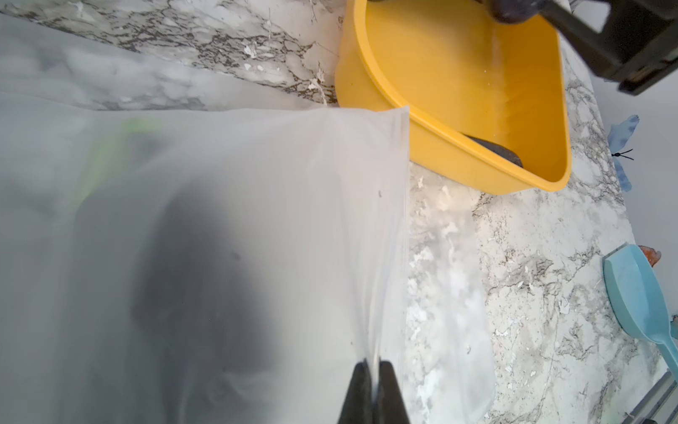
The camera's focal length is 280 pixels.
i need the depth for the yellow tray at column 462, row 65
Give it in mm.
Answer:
329 millimetres or so.
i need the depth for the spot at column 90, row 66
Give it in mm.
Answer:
174 millimetres or so.
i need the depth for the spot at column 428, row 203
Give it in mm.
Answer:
264 millimetres or so.
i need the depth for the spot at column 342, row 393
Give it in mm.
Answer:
187 millimetres or so.
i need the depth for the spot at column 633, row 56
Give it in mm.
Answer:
154 millimetres or so.
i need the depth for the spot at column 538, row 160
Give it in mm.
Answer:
280 millimetres or so.
